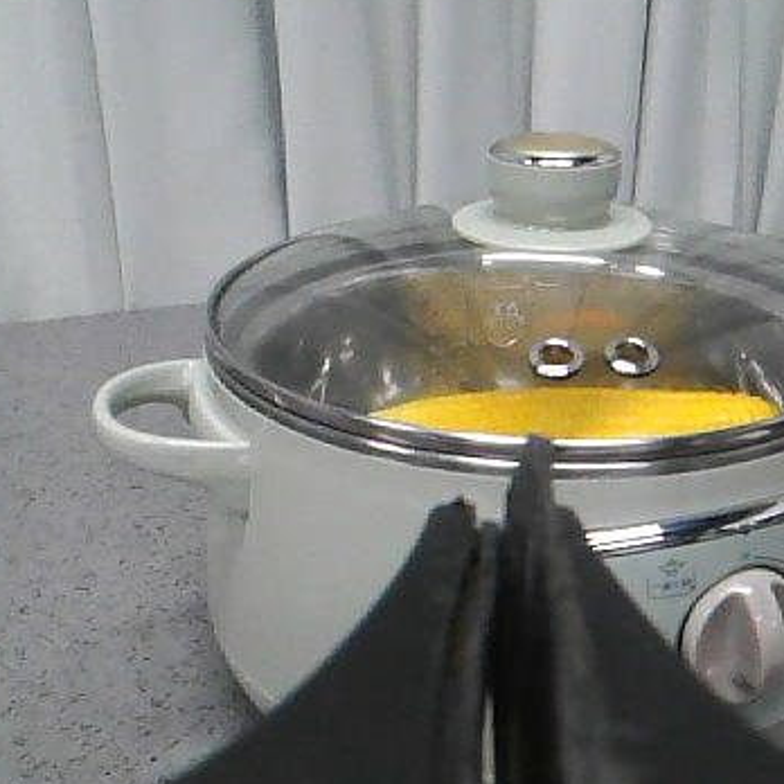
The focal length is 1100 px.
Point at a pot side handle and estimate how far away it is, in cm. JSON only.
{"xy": [215, 458], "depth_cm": 33.0}
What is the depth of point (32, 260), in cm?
75.2
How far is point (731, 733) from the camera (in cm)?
7.5
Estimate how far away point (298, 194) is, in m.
0.798
